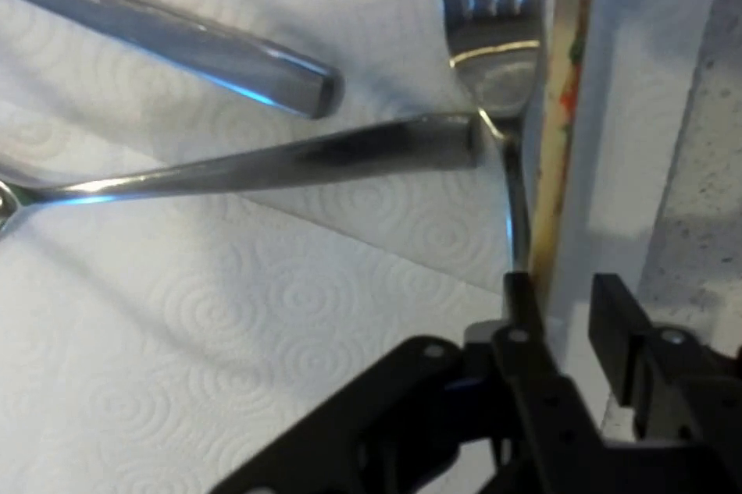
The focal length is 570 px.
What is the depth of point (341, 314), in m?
0.200
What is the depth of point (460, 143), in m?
0.170
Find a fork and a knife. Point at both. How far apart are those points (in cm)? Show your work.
Fork: pixel (496, 83), depth ≈ 16.1 cm
Knife: pixel (187, 50), depth ≈ 15.2 cm
Offset in the image plane ≈ 8.3 cm
Depth offset = 16.1 - 15.2 = 0.9 cm
Total distance = √(offset in the image plane² + depth offset²) = √(8.3² + 0.9²) = 8.3 cm
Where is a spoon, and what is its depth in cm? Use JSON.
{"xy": [266, 165], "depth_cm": 17.0}
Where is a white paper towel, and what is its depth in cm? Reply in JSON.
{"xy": [280, 342], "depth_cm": 20.2}
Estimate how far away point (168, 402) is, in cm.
20.5
